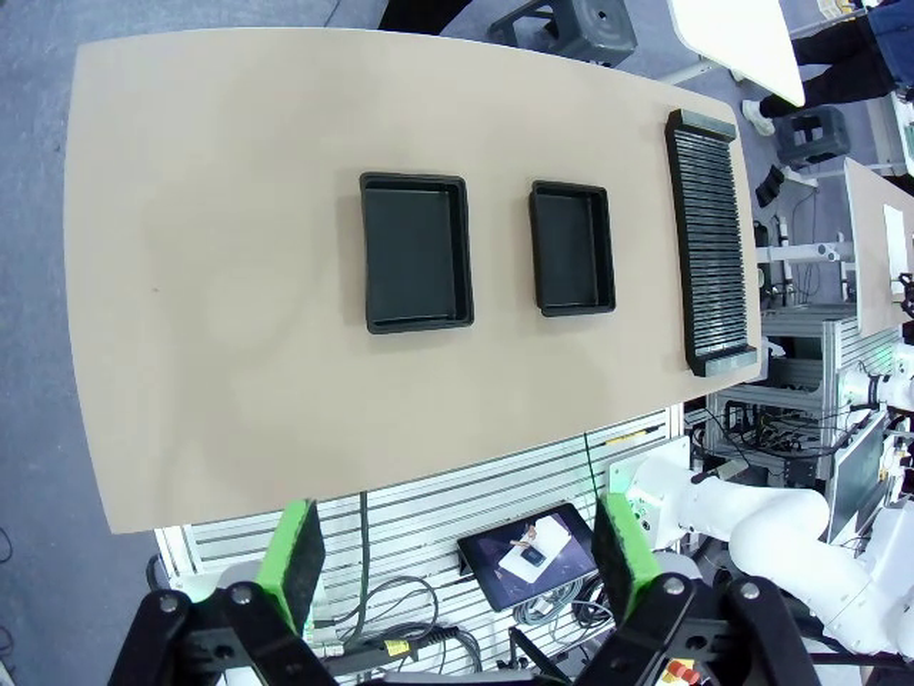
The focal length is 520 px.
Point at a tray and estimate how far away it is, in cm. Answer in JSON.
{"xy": [414, 215], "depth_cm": 63.4}
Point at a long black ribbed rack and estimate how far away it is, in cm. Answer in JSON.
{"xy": [719, 349], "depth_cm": 88.3}
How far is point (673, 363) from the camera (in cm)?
85.9
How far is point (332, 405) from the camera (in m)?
0.60
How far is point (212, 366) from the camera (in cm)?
53.7
